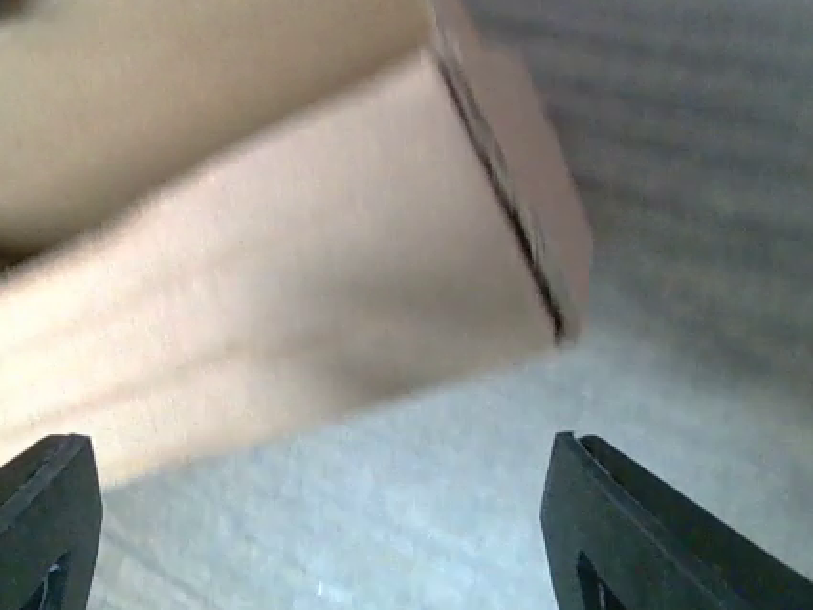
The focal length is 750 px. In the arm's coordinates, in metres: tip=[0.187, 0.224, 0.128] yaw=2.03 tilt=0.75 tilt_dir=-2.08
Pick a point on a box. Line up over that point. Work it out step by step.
Box: pixel (285, 199)
Spot straight below the gripper: (529, 401)
Error right in the image ≈ -0.016 m
Error up in the image ≈ 0.040 m
Image right, in the arm's axes = (cos(yaw), sin(yaw)) = (cos(2.03), sin(2.03)) = (-0.443, 0.896)
Image up, in the arm's axes = (-sin(yaw), cos(yaw)) = (-0.896, -0.443)
Move = error right · image right + error up · image up = -0.016 · (-0.443, 0.896) + 0.040 · (-0.896, -0.443) = (-0.029, -0.032) m
Goal = tip + move = (0.187, 0.224) + (-0.029, -0.032) = (0.158, 0.192) m
Length of the move = √((-0.029)² + (-0.032)²) = 0.043 m
Lined up before moving (within 0.02 m)? 0.043 ≥ 0.02, so no
